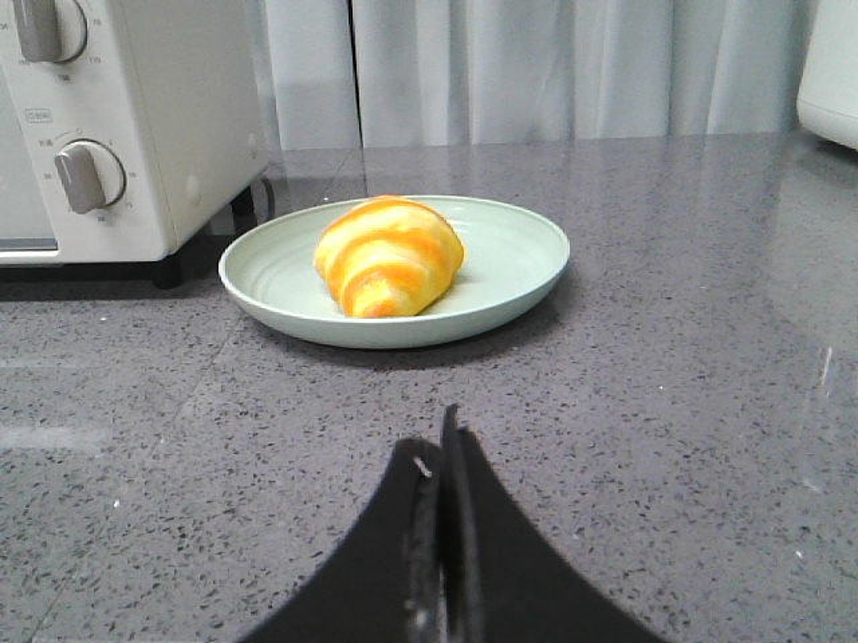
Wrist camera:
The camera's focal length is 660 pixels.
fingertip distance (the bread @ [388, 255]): 0.230 meters.
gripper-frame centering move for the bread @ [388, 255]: 0.023 meters to the left, then 0.023 meters down.
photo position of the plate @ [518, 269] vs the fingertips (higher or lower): Higher.
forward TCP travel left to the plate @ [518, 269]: 0.278 meters.
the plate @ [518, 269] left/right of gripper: Right.
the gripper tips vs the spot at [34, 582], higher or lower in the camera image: Higher.
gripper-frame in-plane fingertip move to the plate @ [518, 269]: 0.051 meters to the right, then 0.047 meters down.
